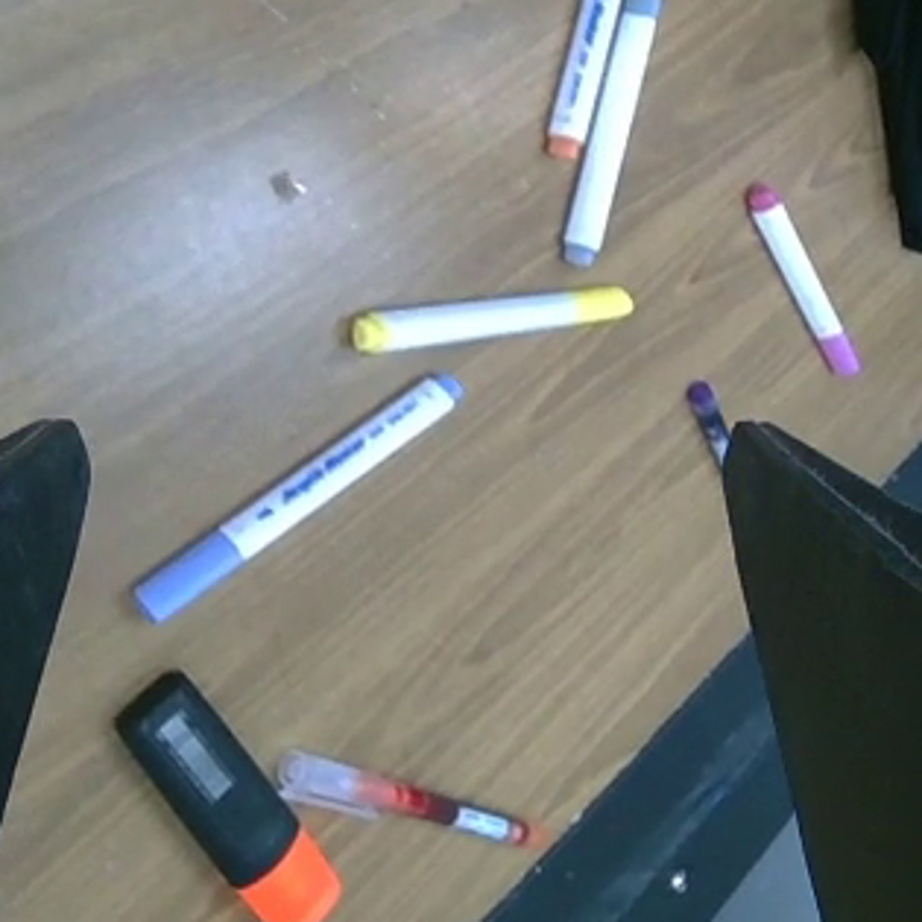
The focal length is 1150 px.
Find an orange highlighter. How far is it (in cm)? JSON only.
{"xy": [180, 739], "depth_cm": 32.9}
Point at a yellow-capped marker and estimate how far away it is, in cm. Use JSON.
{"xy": [414, 329], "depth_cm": 36.7}
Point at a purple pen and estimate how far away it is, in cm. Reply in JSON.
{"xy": [698, 396], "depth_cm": 48.1}
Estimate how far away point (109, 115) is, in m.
0.301
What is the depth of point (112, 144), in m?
0.302
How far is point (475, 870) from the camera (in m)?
0.442
